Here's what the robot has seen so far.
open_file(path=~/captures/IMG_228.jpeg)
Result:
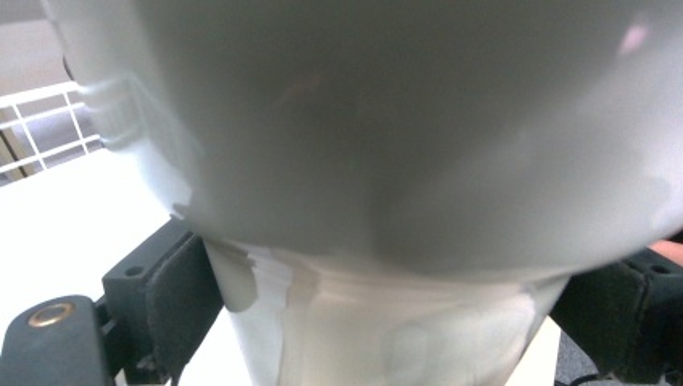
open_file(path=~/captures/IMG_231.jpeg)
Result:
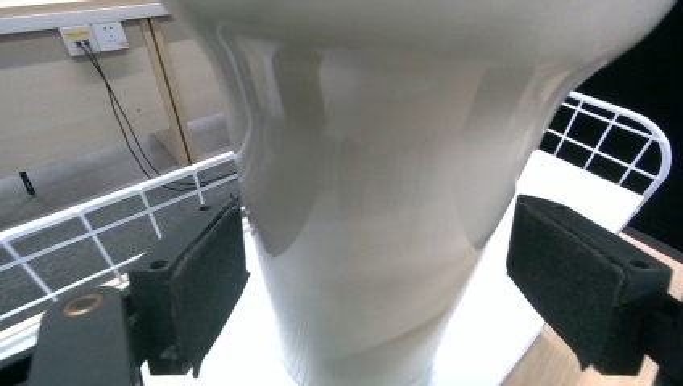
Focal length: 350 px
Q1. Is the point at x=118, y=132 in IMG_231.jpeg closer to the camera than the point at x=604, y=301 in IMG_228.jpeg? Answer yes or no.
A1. no

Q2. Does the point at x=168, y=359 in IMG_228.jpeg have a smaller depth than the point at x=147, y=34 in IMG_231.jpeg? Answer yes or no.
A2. yes

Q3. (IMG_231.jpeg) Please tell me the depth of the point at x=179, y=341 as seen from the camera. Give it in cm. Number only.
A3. 6.7

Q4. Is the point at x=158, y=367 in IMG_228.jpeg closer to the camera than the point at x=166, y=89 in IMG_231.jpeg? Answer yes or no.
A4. yes

